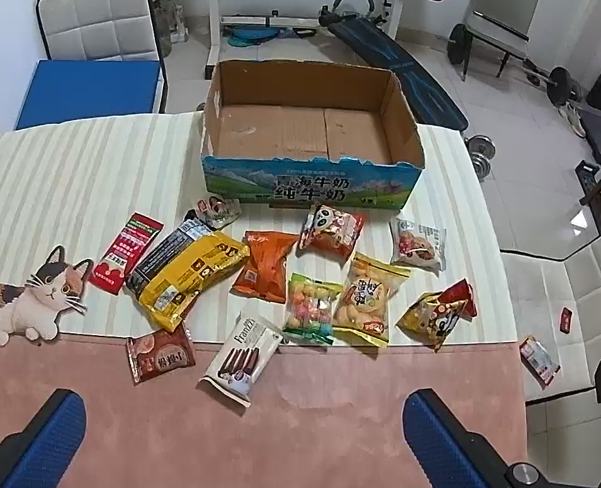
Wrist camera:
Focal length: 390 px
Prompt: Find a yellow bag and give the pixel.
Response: (x=187, y=270)

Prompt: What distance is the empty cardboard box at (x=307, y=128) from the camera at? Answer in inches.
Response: Looks like 26.6 in.

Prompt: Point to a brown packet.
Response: (x=160, y=353)

